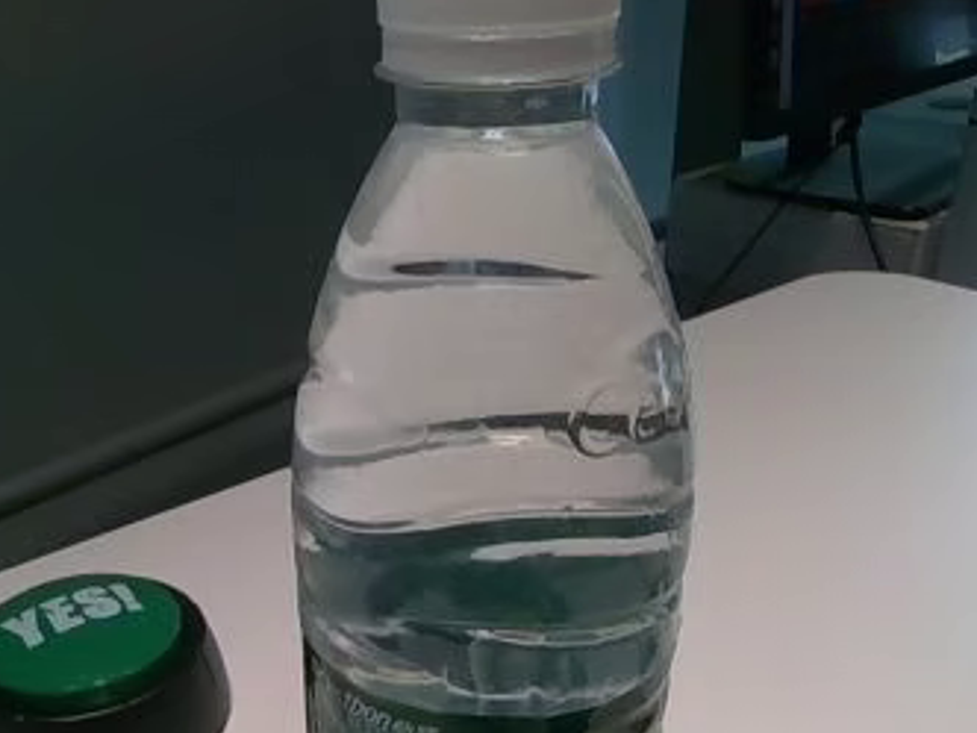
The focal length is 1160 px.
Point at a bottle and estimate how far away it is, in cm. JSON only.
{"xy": [495, 390], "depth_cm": 15.8}
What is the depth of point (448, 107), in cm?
15.3
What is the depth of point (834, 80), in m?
0.915
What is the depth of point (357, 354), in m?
0.167
